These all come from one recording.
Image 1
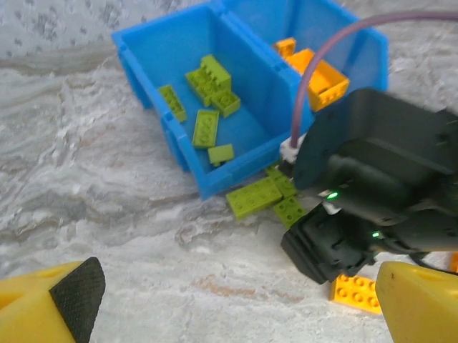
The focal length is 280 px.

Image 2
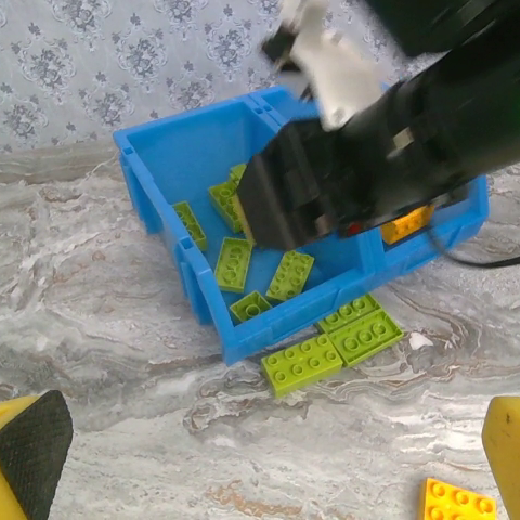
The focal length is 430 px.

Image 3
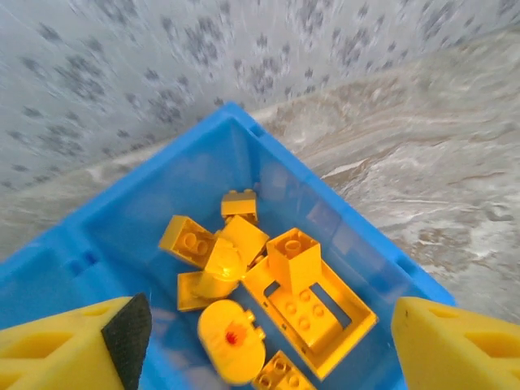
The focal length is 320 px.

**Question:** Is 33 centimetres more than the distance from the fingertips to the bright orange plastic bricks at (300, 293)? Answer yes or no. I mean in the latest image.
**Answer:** yes

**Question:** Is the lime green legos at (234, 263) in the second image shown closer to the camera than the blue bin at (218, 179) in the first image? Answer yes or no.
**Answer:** no

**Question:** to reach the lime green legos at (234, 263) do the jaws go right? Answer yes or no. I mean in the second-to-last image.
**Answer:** no

